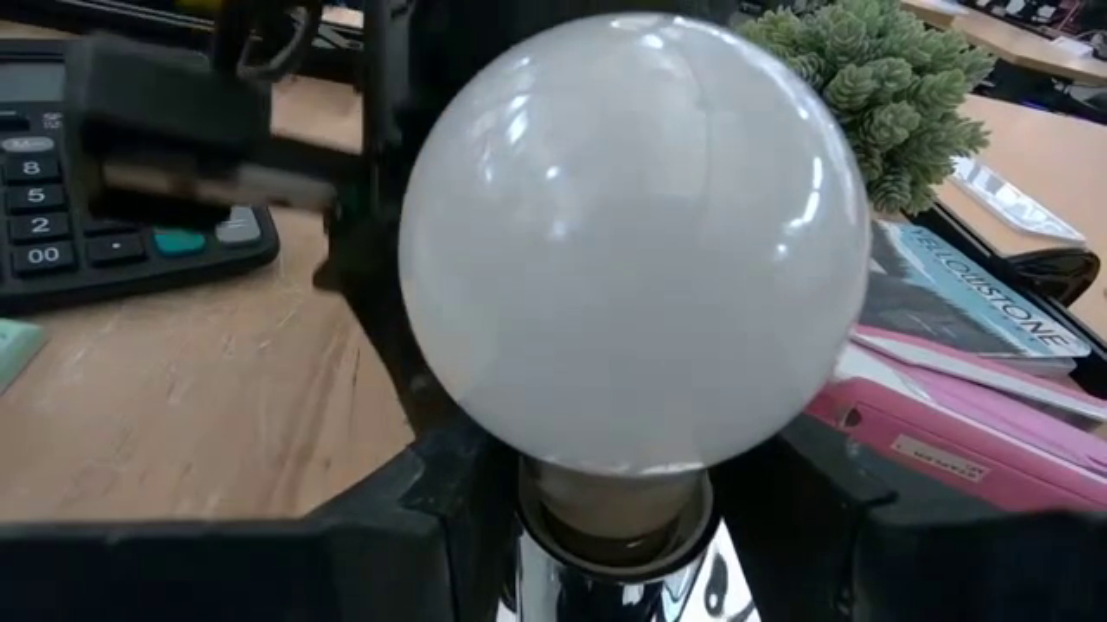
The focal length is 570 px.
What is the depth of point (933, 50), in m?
0.280
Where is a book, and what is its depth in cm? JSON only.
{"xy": [936, 299], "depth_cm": 35.0}
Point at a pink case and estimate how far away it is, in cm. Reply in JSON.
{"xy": [927, 403], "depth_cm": 23.1}
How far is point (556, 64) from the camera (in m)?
0.060
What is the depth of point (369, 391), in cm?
21.5
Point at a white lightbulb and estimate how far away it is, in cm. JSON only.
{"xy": [635, 223], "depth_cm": 5.5}
